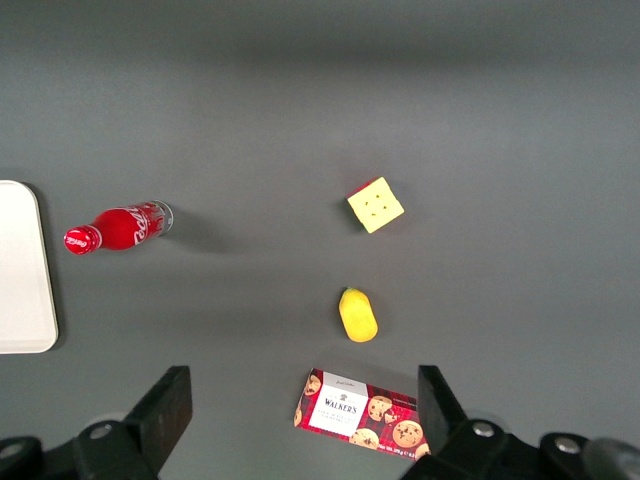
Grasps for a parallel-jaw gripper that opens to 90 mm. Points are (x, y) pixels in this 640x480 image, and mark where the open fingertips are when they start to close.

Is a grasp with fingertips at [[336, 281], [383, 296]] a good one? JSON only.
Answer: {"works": false, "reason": "slips"}

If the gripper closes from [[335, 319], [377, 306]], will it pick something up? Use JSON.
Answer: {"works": true}

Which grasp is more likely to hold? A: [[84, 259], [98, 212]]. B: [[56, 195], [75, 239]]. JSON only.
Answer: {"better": "A", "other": "finger_hits_object"}

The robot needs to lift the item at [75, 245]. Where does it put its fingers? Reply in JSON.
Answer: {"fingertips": [[96, 211], [112, 255]]}

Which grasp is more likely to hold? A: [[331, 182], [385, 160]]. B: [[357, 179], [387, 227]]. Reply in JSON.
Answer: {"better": "B", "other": "misses"}

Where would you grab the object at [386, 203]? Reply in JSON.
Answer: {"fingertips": [[349, 218], [395, 189]]}

